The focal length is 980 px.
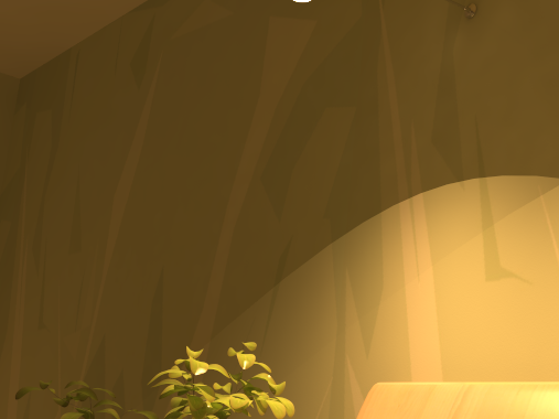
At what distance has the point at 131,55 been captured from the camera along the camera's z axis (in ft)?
12.8

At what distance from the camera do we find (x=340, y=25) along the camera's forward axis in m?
2.79

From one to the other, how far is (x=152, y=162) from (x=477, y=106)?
1561mm

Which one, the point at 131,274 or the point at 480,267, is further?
the point at 131,274

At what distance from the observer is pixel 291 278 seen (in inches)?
106

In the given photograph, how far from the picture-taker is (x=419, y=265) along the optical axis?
230 centimetres

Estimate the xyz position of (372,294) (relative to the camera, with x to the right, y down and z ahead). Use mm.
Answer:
(230, 212, 2416)

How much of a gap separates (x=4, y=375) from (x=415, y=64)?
2520 millimetres

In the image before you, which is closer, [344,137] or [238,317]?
[344,137]

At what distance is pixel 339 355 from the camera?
246 centimetres

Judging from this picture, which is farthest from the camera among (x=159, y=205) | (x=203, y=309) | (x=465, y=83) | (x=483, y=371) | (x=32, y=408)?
(x=32, y=408)

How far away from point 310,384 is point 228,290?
0.52 metres

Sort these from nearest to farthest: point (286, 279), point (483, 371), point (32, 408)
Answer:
1. point (483, 371)
2. point (286, 279)
3. point (32, 408)

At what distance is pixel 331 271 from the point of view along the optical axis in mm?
2567

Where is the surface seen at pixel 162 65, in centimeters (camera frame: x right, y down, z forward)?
(-43, -53, 365)

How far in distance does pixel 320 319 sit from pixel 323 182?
0.38m

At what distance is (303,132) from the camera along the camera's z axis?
2815mm

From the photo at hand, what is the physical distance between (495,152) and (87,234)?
2.07 meters

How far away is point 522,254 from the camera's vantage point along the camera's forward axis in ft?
6.76

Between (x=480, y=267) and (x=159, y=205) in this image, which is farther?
(x=159, y=205)

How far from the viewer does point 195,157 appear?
3.29 meters

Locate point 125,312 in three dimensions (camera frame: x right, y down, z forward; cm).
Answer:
(-54, 36, 344)

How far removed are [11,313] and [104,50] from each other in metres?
1.21
